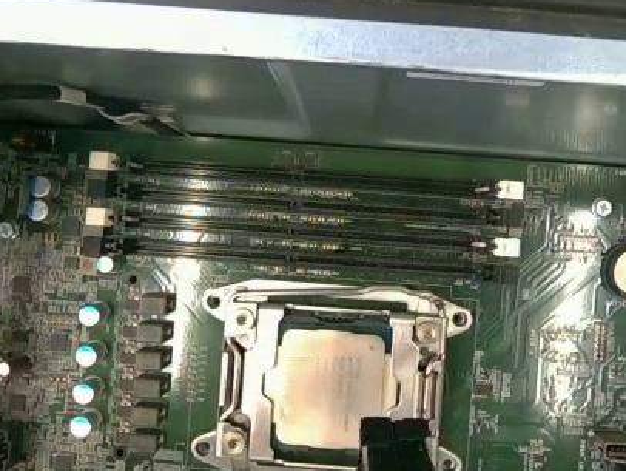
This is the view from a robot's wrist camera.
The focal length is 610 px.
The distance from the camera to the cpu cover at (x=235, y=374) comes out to 23.4 cm.
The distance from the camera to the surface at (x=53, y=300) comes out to 24.2 cm.
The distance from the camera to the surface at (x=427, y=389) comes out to 22.7 cm.
